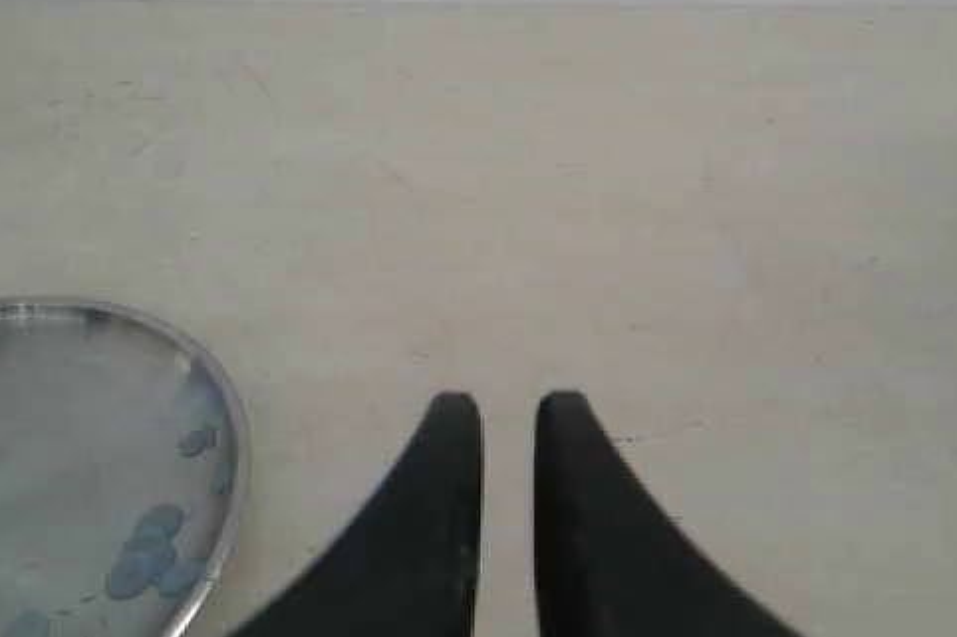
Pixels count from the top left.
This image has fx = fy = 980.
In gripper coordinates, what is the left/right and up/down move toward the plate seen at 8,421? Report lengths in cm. 17.9 cm to the left / 12.5 cm down.
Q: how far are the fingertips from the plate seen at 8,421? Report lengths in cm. 29.7 cm.
